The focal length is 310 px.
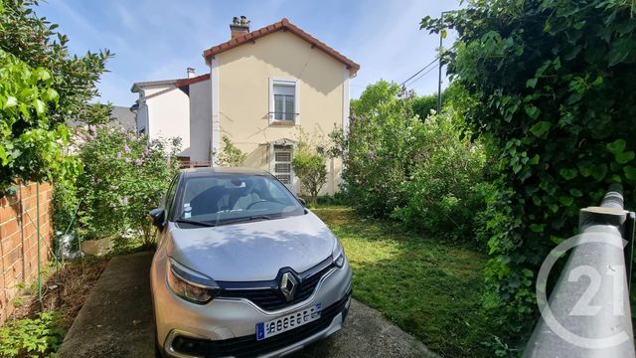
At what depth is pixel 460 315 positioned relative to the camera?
10.6 feet

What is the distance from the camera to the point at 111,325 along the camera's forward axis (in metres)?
3.10

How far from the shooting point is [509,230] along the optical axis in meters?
2.14

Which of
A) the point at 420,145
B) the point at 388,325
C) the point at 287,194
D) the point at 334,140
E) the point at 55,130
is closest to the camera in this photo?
the point at 55,130

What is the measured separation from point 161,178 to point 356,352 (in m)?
4.98

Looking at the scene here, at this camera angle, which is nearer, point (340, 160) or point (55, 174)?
point (55, 174)

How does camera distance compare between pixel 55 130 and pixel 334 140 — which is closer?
pixel 55 130

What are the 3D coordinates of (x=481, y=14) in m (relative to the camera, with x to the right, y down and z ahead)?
(1.07, -1.08, 2.01)

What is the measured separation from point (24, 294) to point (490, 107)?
5.10 metres

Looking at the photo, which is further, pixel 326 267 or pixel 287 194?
pixel 287 194

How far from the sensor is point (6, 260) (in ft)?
10.2

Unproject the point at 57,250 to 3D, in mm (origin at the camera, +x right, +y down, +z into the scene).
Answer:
(-4045, 1102, 4758)

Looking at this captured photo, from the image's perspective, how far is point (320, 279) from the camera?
8.00 feet

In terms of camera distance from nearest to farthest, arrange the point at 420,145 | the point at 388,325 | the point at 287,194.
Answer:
the point at 388,325 < the point at 287,194 < the point at 420,145

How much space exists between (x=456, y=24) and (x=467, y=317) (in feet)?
9.10

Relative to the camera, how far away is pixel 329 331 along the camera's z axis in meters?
2.47

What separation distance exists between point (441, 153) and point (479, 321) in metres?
4.41

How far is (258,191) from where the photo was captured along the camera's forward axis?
3.74m

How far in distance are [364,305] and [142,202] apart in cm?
407

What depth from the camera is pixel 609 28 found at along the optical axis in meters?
1.40

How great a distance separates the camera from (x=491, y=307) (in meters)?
2.56

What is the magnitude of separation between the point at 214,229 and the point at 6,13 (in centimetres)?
251

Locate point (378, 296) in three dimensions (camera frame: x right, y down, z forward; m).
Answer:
(0.72, 1.41, 3.66)
